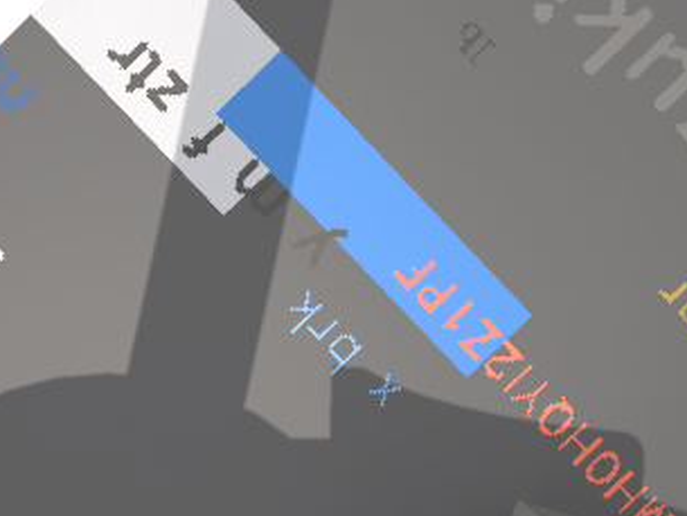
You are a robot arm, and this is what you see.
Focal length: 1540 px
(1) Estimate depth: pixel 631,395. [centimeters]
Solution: 23.6 cm
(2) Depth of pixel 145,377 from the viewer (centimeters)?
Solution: 22.9 cm
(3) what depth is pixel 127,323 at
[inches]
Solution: 9.0 in
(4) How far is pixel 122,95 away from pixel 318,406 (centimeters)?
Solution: 5.5 cm
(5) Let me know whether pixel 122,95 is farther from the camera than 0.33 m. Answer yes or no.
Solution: no
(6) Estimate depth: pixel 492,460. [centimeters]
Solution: 23.4 cm
